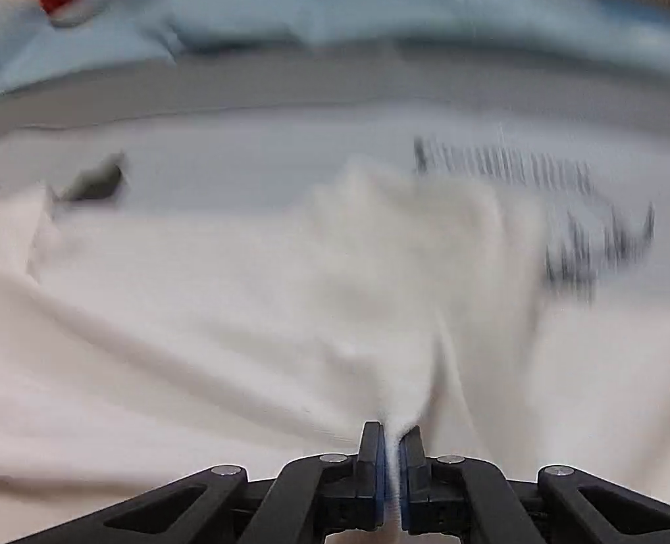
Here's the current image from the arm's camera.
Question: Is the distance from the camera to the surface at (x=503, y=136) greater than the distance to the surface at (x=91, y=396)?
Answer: Yes.

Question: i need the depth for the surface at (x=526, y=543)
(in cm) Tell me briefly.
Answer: Looks like 6.0 cm.

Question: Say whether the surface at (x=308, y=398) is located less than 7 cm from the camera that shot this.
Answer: No.

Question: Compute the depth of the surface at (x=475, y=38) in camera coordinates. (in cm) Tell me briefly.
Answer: The camera is 45.5 cm from the surface at (x=475, y=38).

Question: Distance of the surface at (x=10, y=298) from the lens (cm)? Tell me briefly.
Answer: Around 25.7 cm.

